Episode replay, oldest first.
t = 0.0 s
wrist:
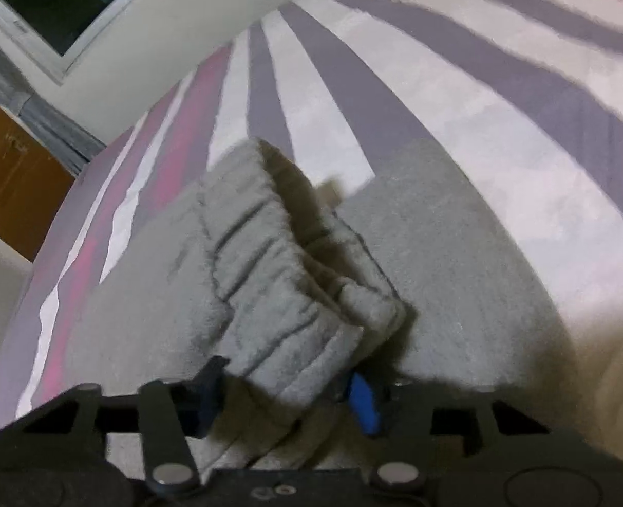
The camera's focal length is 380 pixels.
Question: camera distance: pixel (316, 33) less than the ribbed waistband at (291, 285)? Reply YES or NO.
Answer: NO.

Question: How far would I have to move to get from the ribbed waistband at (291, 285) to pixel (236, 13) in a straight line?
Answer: 188.1 cm.

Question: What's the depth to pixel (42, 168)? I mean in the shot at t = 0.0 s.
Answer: 184.2 cm.

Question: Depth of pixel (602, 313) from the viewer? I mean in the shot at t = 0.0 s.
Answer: 12.3 cm.

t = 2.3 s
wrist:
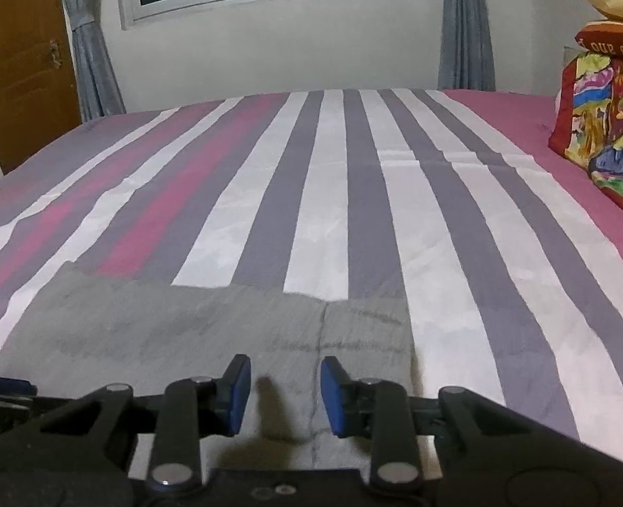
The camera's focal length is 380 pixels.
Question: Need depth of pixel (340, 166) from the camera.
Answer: 55.0 cm.

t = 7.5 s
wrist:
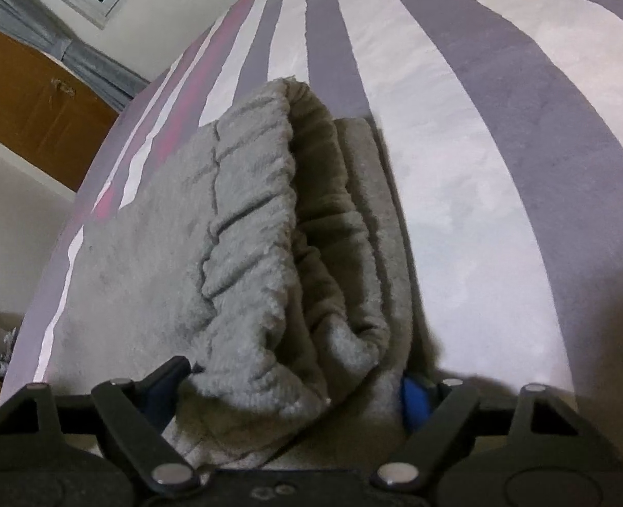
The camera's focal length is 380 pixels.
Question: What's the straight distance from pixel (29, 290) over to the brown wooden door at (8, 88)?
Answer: 136.3 cm.

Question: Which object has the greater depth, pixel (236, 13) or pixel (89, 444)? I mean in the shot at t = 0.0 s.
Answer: Pixel (236, 13).

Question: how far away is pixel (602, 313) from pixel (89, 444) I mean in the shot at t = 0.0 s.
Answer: 17.7 cm.

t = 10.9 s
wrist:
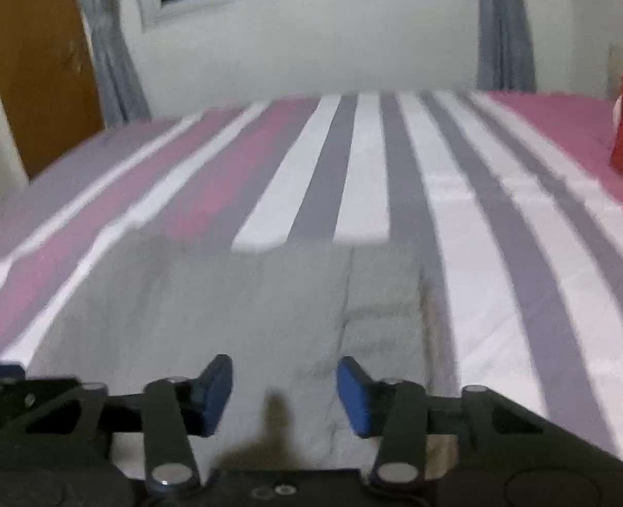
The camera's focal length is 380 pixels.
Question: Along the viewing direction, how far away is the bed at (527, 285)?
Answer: 28.9 cm.

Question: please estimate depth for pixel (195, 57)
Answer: 167.8 cm.

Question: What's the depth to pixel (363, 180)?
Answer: 50.1 cm.

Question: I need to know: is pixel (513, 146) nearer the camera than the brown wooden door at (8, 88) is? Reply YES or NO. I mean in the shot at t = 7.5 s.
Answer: YES.

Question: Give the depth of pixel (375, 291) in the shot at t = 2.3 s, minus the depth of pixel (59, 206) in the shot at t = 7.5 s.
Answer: -211.4 cm.

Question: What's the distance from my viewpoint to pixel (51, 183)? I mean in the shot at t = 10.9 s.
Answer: 77.1 cm.

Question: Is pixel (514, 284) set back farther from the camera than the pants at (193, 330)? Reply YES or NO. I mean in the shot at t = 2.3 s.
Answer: YES.

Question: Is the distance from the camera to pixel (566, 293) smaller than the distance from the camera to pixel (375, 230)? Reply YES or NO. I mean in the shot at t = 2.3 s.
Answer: YES.

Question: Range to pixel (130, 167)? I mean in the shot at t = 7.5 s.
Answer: 60.4 cm.

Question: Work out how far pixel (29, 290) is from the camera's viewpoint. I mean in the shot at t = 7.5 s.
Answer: 201.7 cm.

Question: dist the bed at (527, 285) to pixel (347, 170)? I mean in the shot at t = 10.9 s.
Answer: 31.0 cm.

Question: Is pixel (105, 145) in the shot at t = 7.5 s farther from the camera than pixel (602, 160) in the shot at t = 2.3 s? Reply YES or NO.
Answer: YES.

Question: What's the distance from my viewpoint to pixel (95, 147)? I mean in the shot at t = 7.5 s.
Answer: 219.0 cm.

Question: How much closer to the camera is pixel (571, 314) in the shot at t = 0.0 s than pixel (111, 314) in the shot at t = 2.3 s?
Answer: 8.3 cm.

